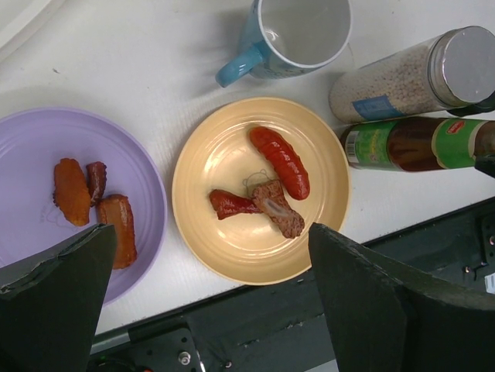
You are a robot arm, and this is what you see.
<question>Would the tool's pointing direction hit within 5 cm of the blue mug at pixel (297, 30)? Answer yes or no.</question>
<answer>No.</answer>
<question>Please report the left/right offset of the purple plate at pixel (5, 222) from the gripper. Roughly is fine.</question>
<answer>20 cm to the left.</answer>
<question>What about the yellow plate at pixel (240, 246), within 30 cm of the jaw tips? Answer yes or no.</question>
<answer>Yes.</answer>
